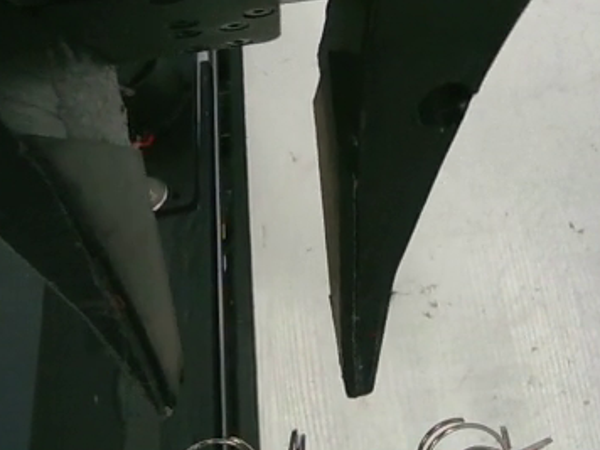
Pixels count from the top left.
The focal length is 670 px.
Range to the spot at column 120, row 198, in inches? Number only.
4.3
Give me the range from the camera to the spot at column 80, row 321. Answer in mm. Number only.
479
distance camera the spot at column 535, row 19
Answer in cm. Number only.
48.4
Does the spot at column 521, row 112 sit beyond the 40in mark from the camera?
no
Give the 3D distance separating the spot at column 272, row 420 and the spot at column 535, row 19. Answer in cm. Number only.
34.1
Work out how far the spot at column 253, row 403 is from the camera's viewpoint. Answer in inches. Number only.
16.8
